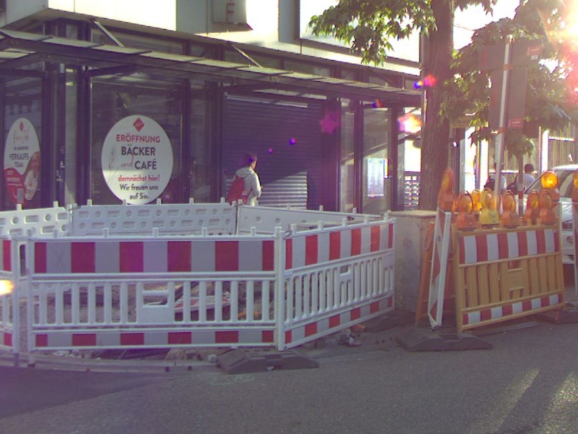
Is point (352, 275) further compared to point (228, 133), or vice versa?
point (228, 133)

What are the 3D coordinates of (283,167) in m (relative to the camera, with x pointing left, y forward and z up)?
(0.12, 13.19, 0.93)

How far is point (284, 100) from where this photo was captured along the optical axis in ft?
43.1

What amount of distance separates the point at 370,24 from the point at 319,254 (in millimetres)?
3627

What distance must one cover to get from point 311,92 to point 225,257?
331 inches

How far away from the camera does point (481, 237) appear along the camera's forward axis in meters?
6.95

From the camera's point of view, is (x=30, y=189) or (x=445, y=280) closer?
(x=445, y=280)

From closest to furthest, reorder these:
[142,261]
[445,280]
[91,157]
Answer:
[142,261]
[445,280]
[91,157]

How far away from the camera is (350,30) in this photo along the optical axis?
8486mm

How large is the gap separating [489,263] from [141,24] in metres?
6.32

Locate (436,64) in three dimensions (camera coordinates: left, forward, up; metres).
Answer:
(-1.90, 8.99, 1.92)

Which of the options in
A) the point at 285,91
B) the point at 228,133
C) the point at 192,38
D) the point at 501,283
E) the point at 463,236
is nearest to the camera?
the point at 463,236

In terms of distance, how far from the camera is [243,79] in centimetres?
1127

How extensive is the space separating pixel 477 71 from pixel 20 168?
7.07 metres

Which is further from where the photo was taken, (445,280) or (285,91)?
(285,91)

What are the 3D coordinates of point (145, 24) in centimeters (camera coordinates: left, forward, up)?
(225, 1022, 291)

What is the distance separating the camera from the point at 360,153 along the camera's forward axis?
14718 millimetres

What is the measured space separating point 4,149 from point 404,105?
8.94 metres

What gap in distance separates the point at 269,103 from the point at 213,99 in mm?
1467

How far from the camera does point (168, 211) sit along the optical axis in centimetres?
817

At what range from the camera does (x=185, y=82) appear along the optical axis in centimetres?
1114

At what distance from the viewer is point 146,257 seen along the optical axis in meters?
5.48

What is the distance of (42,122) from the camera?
9761 millimetres
